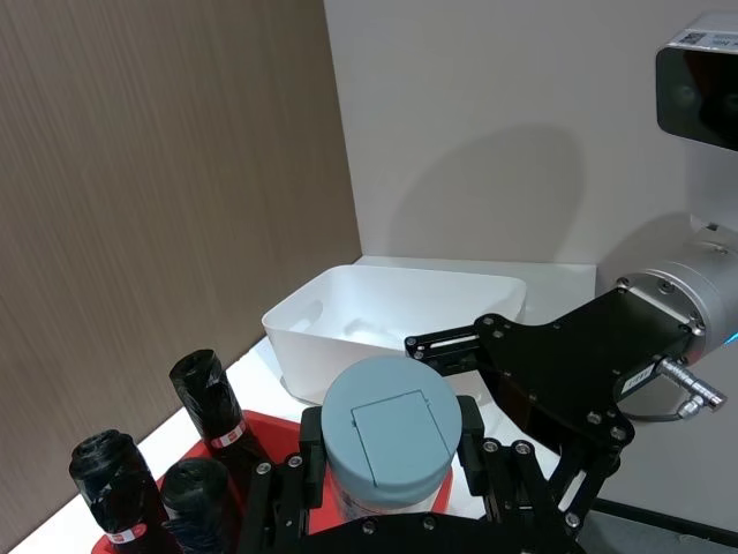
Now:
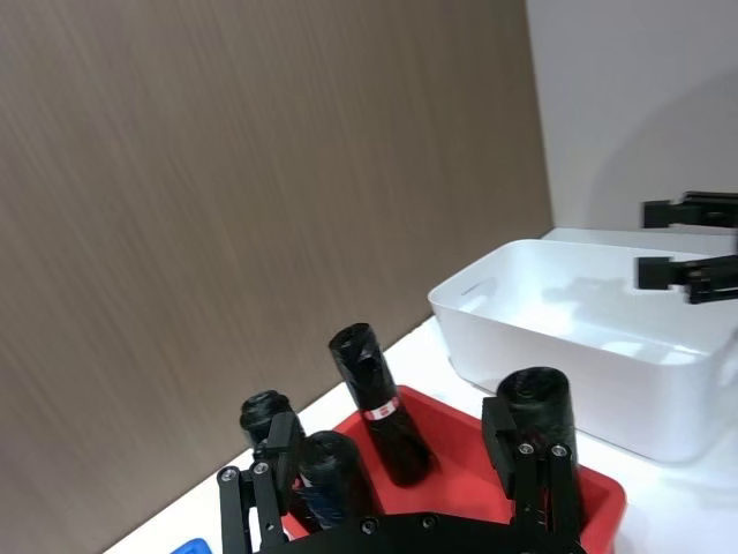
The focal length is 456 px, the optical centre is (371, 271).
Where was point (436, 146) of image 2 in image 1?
[257, 175]
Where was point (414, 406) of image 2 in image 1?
[260, 429]
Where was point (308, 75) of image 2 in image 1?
[125, 93]
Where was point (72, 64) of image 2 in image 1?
out of view
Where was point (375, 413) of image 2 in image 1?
[223, 440]
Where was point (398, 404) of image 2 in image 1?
[245, 428]
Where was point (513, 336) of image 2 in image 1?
[346, 350]
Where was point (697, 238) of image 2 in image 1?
[471, 261]
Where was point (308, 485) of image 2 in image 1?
[175, 516]
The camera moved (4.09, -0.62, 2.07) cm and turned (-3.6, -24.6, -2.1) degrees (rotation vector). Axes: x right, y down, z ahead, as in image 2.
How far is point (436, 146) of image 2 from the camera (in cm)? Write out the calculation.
Match in image 1: (257, 175)
Lens distortion: small
With the camera's turn undone = (257, 175) rotated by (3.6, 24.6, 2.1) degrees = (460, 145)
Disparity in x = 460 − 436 = 24 px
Pixels from centre = 460 − 371 = 89 px
Depth = (focal length × move right − pixels from centre × move ahead) ÷ disparity = (456 × 4.09 − 89 × 2.07) ÷ 24 = (1865.04 − 184.23) ÷ 24 = 1680.81 ÷ 24 = 70.0 cm
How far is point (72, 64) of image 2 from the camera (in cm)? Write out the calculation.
Match in image 1: out of view, so can't triangulate
Estimated depth ≈ 41.1 cm
